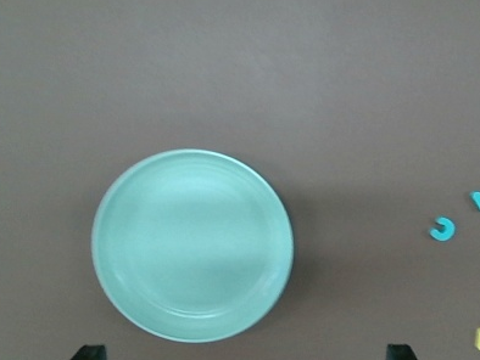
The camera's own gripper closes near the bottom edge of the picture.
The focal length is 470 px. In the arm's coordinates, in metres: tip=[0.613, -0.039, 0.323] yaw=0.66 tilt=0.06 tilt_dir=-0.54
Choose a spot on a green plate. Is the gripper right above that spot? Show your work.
Green plate: at (193, 245)
Where the gripper would land: (260, 193)
Gap right in the image ~ -0.072 m
Gap up in the image ~ -0.054 m
Image right, in the arm's axes = (cos(yaw), sin(yaw)) = (cos(0.66), sin(0.66)) = (0.790, 0.613)
Image up, in the arm's axes = (-sin(yaw), cos(yaw)) = (-0.613, 0.790)
Move = gap right * image right + gap up * image up = -0.072 * (0.790, 0.613) + (-0.054) * (-0.613, 0.790) = (-0.024, -0.087) m
New position = tip + move = (0.613, -0.039) + (-0.024, -0.087) = (0.589, -0.126) m
Length of the move = sqrt((-0.024)**2 + (-0.087)**2) = 0.090 m
Lined up (within 0.02 m)? 0.090 >= 0.02, so no
